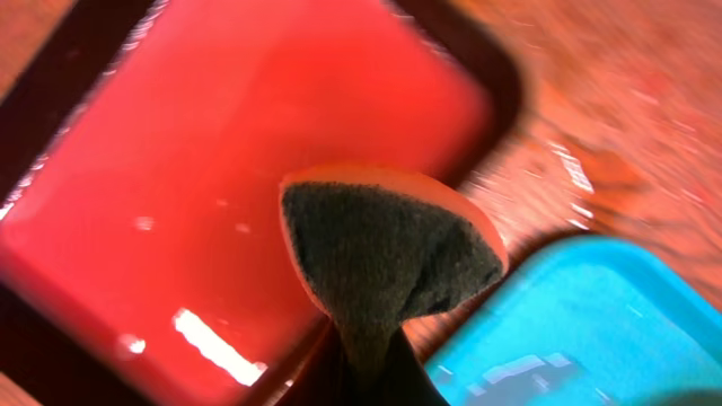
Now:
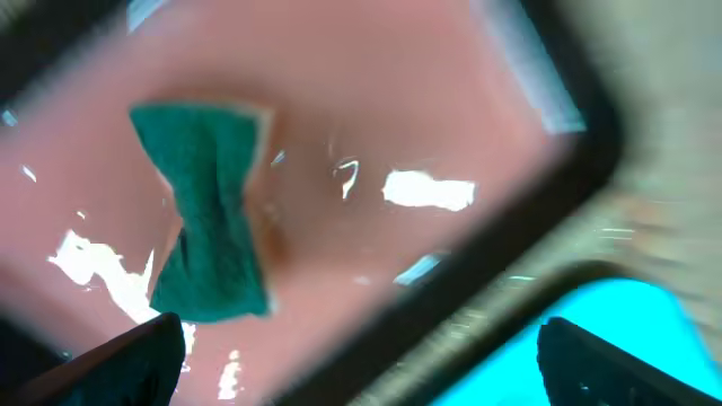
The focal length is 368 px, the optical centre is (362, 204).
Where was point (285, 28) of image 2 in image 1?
[216, 66]
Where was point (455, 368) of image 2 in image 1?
[428, 355]
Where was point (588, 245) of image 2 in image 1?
[544, 212]
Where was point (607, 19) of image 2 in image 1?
out of view
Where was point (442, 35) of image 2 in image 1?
[340, 44]
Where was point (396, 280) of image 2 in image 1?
hidden
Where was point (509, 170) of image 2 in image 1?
[429, 147]
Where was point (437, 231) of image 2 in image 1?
hidden
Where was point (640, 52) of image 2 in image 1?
[542, 18]
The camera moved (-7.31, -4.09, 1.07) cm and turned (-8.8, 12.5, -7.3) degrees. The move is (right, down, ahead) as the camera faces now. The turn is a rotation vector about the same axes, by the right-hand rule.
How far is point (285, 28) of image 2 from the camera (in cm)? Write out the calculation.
Match in image 1: (216, 66)
Lens distortion: small
Without the rotation = (216, 66) rotated by (8.8, -12.5, 7.3) degrees = (123, -53)
Shift in x = 123 − 285 = -162 px
Pixels from centre = 123 − 362 = -239 px
Depth = (focal length × move right − pixels from centre × move ahead) / shift = (368 × (-7.31) − (-239) × 1.07) / (-162) = (-2690.08 − (-255.73)) / (-162) = -2434.35 / (-162) = 15.0 cm
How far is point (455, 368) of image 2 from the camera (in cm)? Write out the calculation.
Match in image 1: (428, 355)
Lens distortion: small
Without the rotation = (428, 355) rotated by (8.8, -12.5, 7.3) degrees = (331, 293)
Shift in x = 331 − 455 = -124 px
Pixels from centre = 331 − 362 = -31 px
Depth = (focal length × move right − pixels from centre × move ahead) / shift = (368 × (-7.31) − (-31) × 1.07) / (-124) = (-2690.08 − (-33.17)) / (-124) = -2656.91 / (-124) = 21.4 cm
